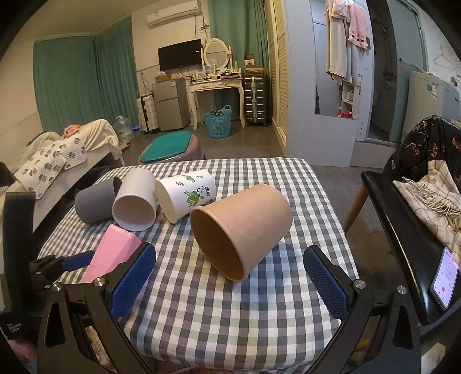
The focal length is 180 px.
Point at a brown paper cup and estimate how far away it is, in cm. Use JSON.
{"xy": [242, 227], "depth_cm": 14.9}
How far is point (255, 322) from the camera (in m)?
0.140
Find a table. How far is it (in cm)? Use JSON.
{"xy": [230, 316], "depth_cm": 14.8}
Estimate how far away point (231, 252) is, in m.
0.211
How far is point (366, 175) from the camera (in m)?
0.423
